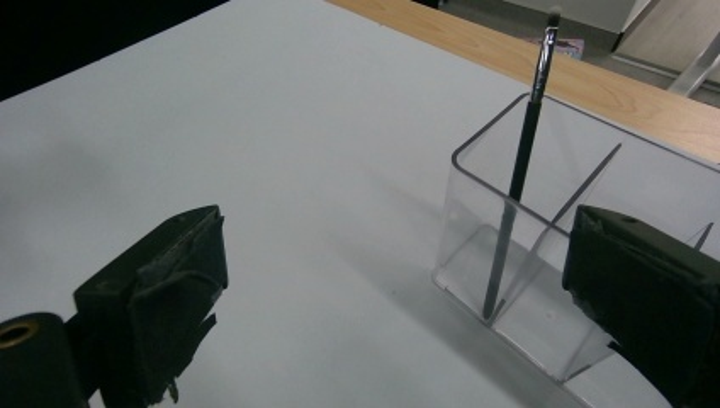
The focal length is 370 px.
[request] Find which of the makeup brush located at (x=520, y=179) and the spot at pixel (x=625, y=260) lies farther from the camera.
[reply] the makeup brush located at (x=520, y=179)
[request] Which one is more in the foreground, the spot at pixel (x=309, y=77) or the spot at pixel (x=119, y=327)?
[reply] the spot at pixel (x=119, y=327)
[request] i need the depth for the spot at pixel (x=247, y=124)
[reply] 32.1 cm
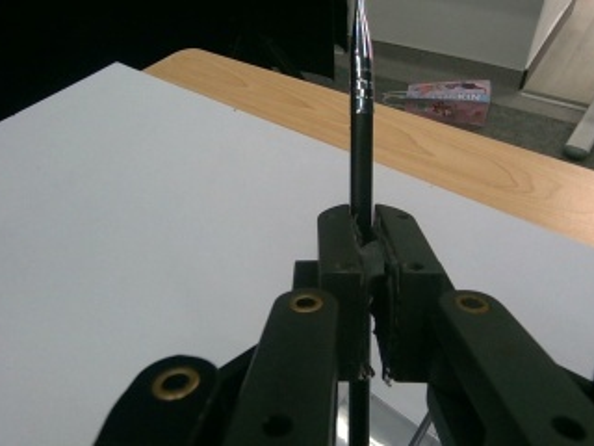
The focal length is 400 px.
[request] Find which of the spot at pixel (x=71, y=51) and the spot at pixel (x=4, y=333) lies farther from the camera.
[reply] the spot at pixel (x=71, y=51)
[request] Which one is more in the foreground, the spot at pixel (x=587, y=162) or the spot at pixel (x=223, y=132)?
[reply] the spot at pixel (x=223, y=132)
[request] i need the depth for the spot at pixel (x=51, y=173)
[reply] 34.7 cm
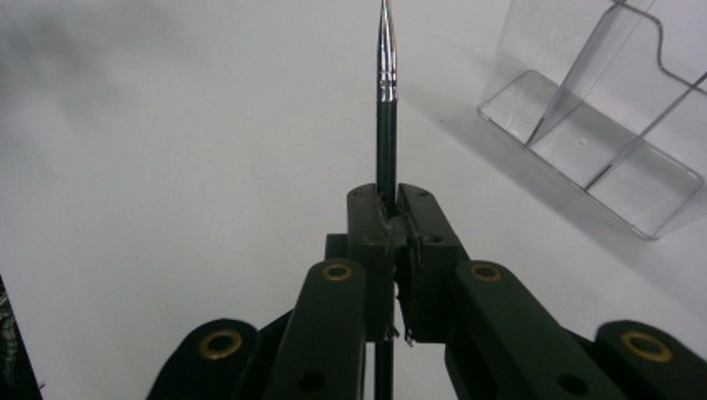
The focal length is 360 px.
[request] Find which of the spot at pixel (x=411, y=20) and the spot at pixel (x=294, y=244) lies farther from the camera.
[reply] the spot at pixel (x=411, y=20)
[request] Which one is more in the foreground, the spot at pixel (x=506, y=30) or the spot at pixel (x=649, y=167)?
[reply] the spot at pixel (x=506, y=30)
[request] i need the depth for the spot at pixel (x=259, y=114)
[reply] 26.0 cm
